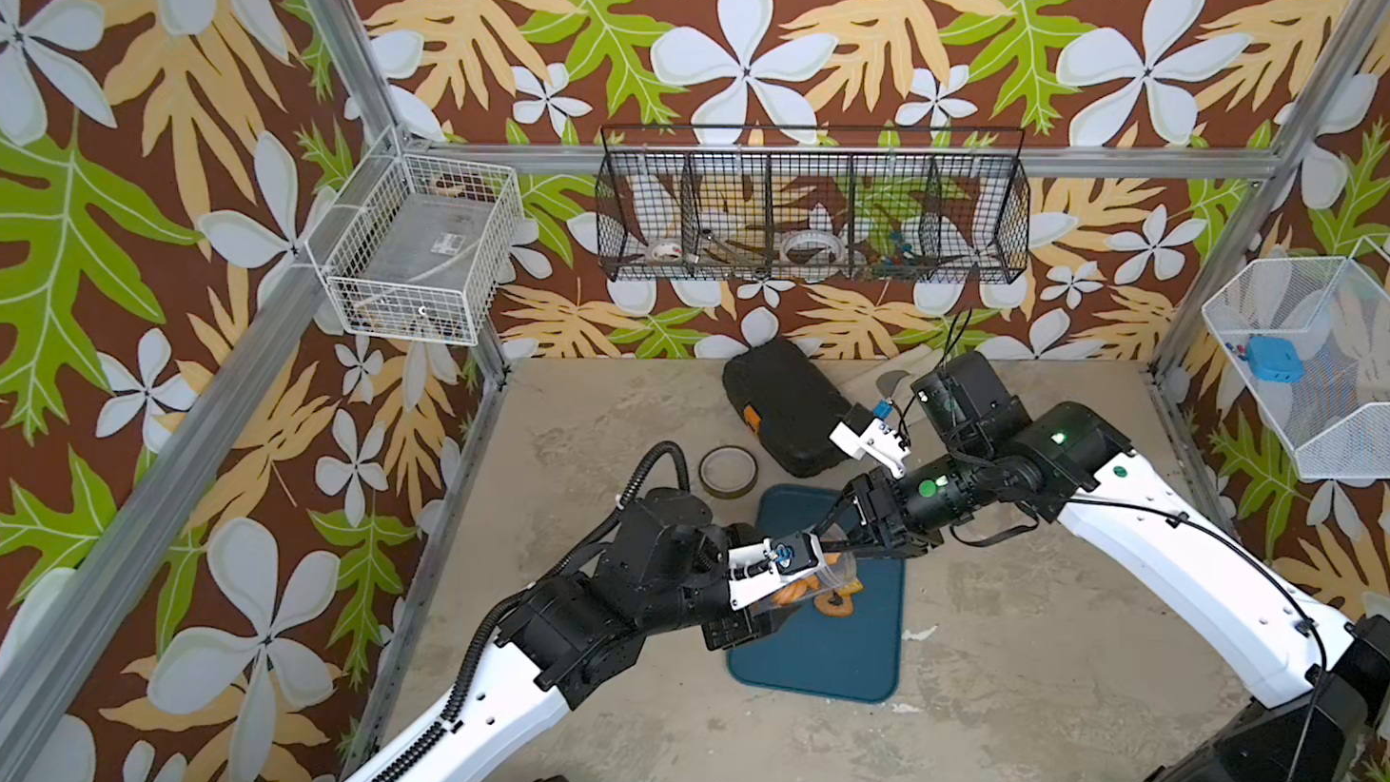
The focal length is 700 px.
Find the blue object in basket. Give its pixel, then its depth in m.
(1268, 358), 0.877 m
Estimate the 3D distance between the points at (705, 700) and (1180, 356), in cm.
98.4
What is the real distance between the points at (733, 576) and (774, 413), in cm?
51.7
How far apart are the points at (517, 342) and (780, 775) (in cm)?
84.3
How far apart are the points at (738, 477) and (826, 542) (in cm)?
46.4
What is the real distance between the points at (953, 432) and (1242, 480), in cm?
72.5
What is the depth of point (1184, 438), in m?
1.20
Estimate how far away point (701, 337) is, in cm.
123.6
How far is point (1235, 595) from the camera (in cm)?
45.2
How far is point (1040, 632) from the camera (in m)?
0.94
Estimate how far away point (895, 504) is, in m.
0.60
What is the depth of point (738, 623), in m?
0.62
